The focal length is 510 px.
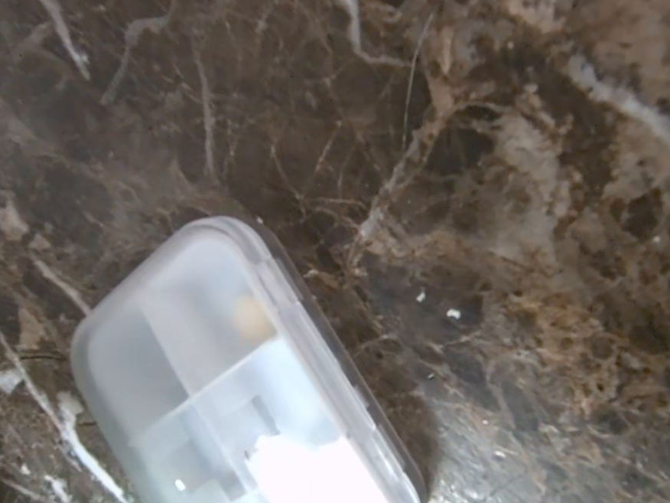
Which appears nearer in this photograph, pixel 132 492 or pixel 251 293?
pixel 251 293

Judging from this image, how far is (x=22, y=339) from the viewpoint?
18.6 centimetres

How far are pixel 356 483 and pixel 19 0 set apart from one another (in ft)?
0.541

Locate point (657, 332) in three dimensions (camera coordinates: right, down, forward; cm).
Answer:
(7.3, 1.7, 11.1)

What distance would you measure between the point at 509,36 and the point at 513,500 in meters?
0.106

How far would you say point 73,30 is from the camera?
16.3 cm

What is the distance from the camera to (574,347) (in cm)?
11.8

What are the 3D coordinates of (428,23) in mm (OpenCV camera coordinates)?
(22, -49, 125)

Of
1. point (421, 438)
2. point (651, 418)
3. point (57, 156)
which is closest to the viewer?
point (651, 418)

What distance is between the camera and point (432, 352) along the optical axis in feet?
0.431

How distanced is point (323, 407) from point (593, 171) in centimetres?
8.1

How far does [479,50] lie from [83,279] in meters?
0.136

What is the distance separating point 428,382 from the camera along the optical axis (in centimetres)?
13.3

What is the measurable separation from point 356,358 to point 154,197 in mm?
75

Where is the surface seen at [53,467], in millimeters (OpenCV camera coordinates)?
(-103, 74, 189)

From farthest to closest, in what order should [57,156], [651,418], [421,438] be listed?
[57,156] > [421,438] > [651,418]

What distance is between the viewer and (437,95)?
0.125 meters

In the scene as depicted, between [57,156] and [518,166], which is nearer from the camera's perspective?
[518,166]

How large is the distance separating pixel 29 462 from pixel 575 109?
0.695 ft

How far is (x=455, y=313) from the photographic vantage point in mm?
128

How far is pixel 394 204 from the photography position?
0.132 m

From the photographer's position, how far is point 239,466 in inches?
5.38

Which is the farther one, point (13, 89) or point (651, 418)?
point (13, 89)
